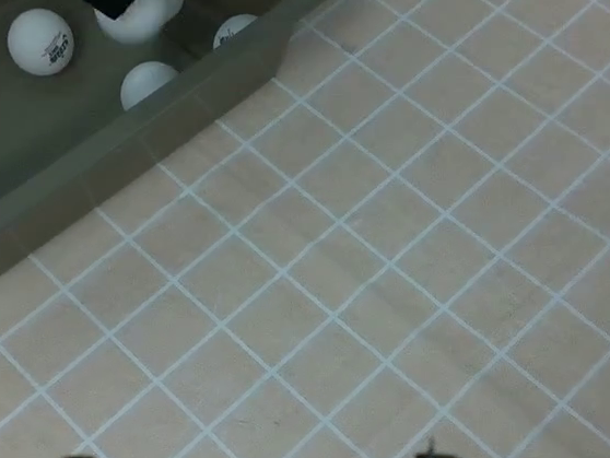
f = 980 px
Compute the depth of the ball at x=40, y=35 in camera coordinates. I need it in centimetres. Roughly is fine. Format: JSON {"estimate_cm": 60}
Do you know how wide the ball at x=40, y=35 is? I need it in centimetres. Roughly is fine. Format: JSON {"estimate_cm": 4}
